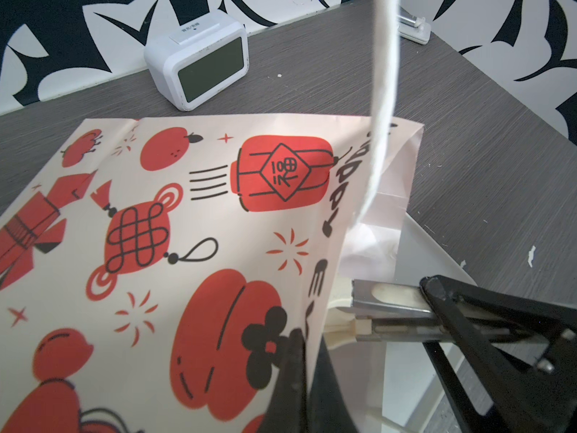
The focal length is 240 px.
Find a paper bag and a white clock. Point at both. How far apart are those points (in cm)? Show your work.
Paper bag: at (135, 289), depth ≈ 15.7 cm
White clock: at (197, 59), depth ≈ 30.8 cm
Offset in the image plane ≈ 22.7 cm
Depth offset = 30.8 - 15.7 = 15.1 cm
Straight-line distance = √(offset in the image plane² + depth offset²) = √(22.7² + 15.1²) = 27.3 cm
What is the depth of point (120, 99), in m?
0.342
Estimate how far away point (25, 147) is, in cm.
29.2
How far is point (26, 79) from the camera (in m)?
0.324
